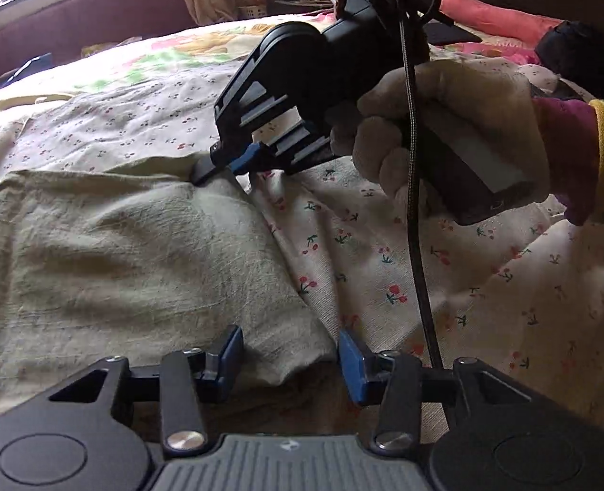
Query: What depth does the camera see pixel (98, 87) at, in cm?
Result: 53.3
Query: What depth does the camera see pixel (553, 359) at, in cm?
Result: 15.6
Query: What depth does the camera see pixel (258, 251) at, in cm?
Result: 18.3
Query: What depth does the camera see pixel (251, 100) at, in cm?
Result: 19.5
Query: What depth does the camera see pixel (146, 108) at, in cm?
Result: 42.1
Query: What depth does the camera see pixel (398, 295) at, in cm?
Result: 20.3
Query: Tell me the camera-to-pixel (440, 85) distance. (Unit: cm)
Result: 14.3
